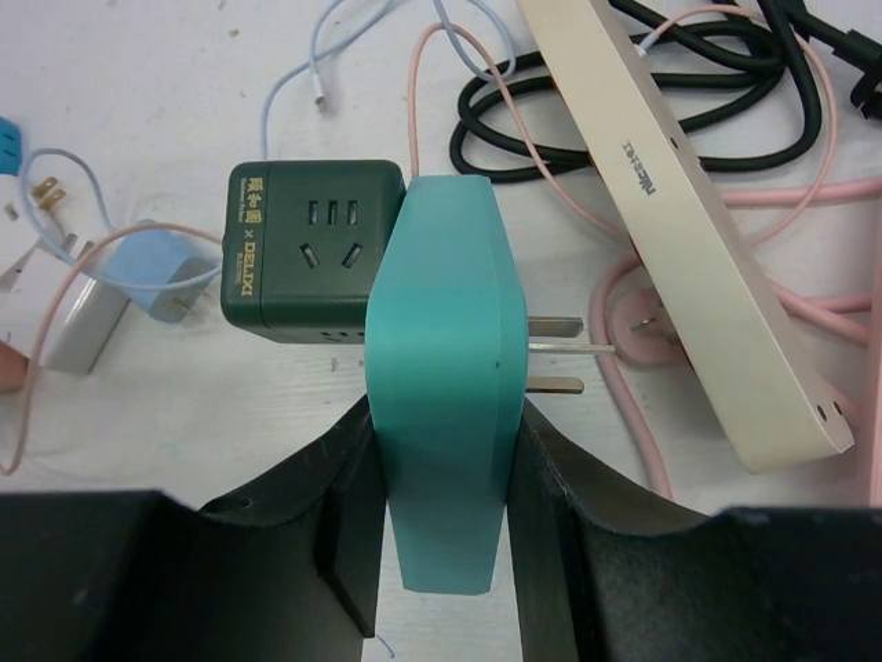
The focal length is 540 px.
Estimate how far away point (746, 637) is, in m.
0.040
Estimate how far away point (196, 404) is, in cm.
29.9
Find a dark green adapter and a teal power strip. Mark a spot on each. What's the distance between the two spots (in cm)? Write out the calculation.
Dark green adapter: at (310, 224), depth ≈ 17.1 cm
Teal power strip: at (445, 330), depth ≈ 10.2 cm
Gap in the image plane ≈ 5.6 cm
Depth gap = 17.1 - 10.2 = 6.9 cm
Distance = sqrt(gap in the image plane^2 + depth gap^2) = sqrt(5.6^2 + 6.9^2) = 8.9 cm
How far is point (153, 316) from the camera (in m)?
0.293
